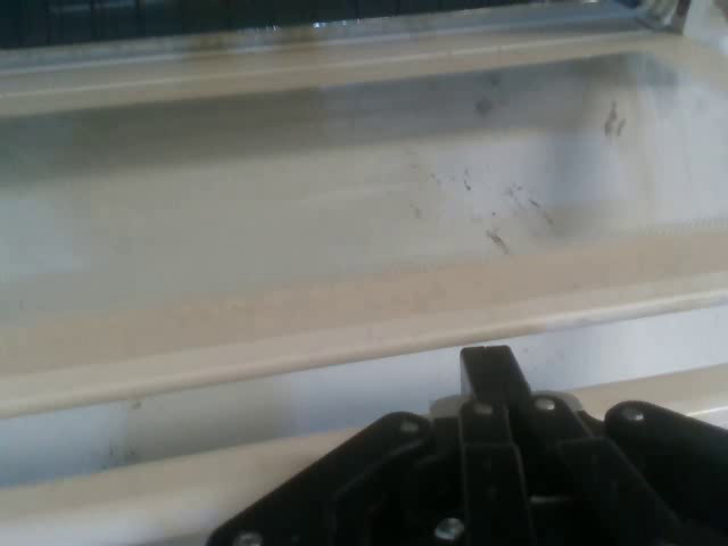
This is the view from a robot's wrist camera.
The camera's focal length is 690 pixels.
Taking depth into account, what's the distance between pixel (514, 187) and pixel (515, 245) in cm? Number only. -> 3.4
Tell me the distance from the camera to pixel (146, 427). In cm, please. Number only. -> 32.9
Where along the depth axis is pixel (515, 245), counting from the camera in cm? Number only. -> 37.2
In this picture, how far from the camera is pixel (245, 286) in cm? Number only. -> 36.4
